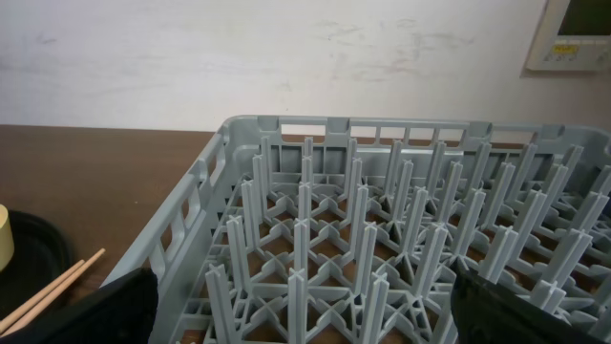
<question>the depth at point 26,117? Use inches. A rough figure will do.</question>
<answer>26in</answer>
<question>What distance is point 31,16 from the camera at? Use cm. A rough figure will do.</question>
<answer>56cm</answer>
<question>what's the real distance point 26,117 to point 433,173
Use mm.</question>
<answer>814mm</answer>
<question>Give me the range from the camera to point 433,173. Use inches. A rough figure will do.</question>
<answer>16in</answer>
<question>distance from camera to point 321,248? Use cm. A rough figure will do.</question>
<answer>33cm</answer>
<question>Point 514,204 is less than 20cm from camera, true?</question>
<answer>no</answer>
